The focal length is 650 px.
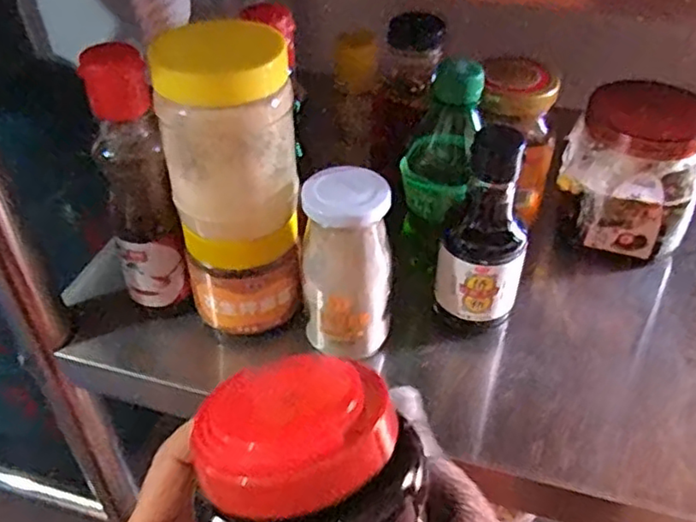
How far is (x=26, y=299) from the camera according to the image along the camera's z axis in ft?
1.351

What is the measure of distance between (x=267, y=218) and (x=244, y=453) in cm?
18.9

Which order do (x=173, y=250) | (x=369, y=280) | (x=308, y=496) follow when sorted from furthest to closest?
(x=173, y=250), (x=369, y=280), (x=308, y=496)

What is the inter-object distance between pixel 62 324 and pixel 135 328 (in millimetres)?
49

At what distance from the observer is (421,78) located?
0.438m

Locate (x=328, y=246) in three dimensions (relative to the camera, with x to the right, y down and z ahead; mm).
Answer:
(-11, -9, 370)

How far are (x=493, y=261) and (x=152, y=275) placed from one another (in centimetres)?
21.7

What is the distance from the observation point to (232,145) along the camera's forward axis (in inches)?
13.22

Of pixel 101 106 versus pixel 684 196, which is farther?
pixel 684 196

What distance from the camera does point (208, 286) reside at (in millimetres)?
419

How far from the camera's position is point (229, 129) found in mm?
331

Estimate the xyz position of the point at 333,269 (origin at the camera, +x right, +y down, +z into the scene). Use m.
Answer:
(-0.009, 0.005, 0.377)

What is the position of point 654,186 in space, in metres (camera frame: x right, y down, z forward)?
(0.209, -0.050, 0.441)

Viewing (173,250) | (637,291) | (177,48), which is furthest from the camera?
(637,291)

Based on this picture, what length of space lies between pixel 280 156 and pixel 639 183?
0.251 meters

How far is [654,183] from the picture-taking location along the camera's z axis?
0.439m

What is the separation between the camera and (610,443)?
37.1 centimetres

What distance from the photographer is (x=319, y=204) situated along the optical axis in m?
0.356

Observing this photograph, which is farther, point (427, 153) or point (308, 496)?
point (427, 153)

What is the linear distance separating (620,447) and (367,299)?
0.546ft

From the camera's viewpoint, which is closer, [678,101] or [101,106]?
[101,106]

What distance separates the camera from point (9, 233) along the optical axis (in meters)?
0.389

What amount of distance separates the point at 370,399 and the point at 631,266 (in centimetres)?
33.5
